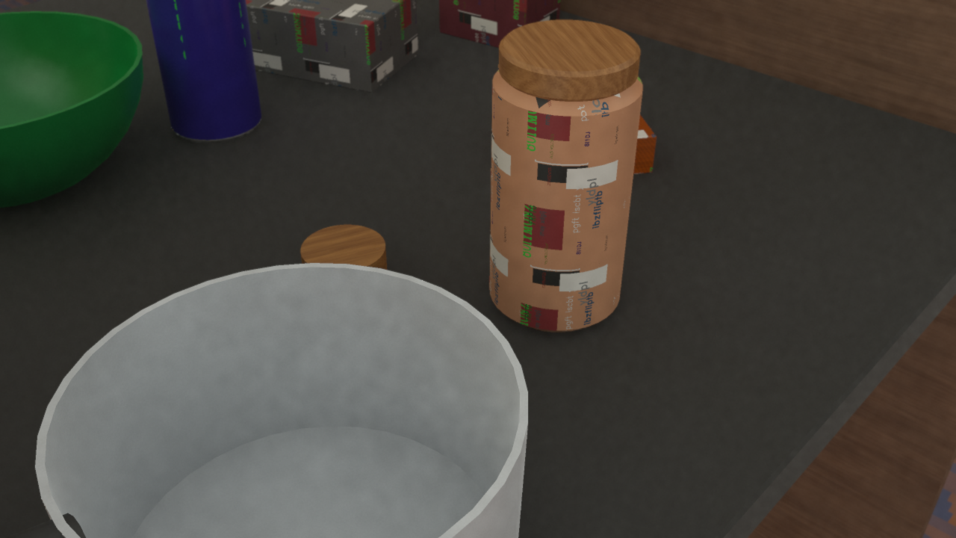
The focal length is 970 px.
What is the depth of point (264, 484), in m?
0.43
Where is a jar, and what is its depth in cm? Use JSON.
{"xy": [562, 171], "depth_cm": 46.2}
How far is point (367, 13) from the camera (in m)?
0.76
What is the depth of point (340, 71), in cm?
77.4
